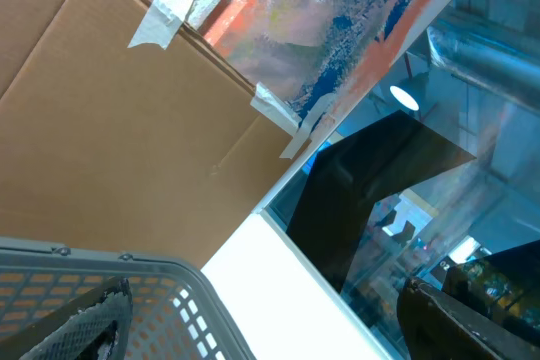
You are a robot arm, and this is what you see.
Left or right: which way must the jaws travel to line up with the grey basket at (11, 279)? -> left
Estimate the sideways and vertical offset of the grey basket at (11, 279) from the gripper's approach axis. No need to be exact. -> left: 31 cm, down: 21 cm
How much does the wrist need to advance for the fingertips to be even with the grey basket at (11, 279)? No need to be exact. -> 23 cm
